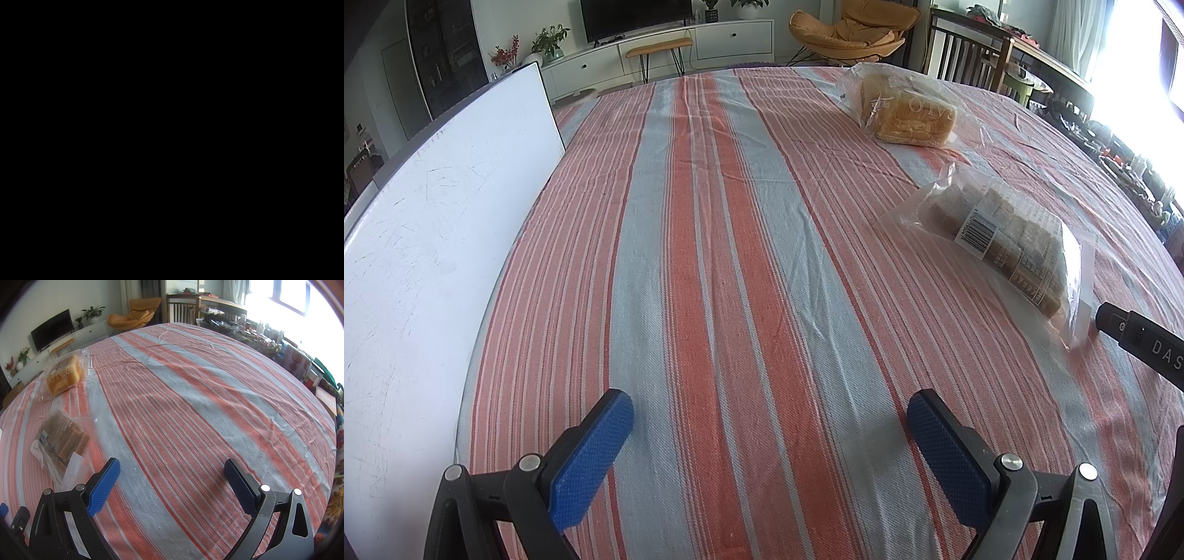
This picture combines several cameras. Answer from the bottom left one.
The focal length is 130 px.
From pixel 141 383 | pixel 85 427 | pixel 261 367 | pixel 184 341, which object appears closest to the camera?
pixel 85 427

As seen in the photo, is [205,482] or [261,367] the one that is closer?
[205,482]

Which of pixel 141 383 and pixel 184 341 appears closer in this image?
pixel 141 383

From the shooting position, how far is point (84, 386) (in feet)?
0.632

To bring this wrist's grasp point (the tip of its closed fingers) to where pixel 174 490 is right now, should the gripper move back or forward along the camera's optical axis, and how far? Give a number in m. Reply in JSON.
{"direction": "back", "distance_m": 0.028}

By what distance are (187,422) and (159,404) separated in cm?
4.2

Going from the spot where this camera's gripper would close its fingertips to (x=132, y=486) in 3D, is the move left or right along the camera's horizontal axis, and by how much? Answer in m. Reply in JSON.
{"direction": "left", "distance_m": 0.034}

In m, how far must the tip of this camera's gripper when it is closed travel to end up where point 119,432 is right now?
0.062

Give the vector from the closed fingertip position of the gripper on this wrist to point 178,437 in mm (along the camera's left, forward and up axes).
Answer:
(-7, 2, 22)

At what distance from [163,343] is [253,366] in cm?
21.9

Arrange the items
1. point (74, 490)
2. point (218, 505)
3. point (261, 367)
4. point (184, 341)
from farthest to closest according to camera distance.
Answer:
point (184, 341) → point (261, 367) → point (218, 505) → point (74, 490)

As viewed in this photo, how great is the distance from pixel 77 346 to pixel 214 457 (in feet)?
9.056

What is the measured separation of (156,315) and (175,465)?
2.522 metres

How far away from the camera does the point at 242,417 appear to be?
14.5 centimetres

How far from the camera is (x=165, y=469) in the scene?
112 millimetres

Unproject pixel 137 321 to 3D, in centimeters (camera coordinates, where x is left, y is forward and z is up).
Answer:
(41.1, 126.9, 126.6)

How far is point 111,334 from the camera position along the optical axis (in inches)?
77.60

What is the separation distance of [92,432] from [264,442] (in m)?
0.201

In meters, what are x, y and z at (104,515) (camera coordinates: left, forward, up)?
(0.057, 0.085, -0.080)

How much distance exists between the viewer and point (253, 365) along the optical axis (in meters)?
0.229

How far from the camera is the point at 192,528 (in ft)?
0.263

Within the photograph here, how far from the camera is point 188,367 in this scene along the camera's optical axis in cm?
20.9

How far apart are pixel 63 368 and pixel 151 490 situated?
0.242m

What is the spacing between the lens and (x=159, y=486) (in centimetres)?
10.3

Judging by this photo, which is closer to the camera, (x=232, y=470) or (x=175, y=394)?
(x=232, y=470)

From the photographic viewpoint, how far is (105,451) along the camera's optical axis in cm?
12.2

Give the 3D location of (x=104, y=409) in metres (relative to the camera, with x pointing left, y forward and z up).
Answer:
(0.086, 0.157, 0.018)
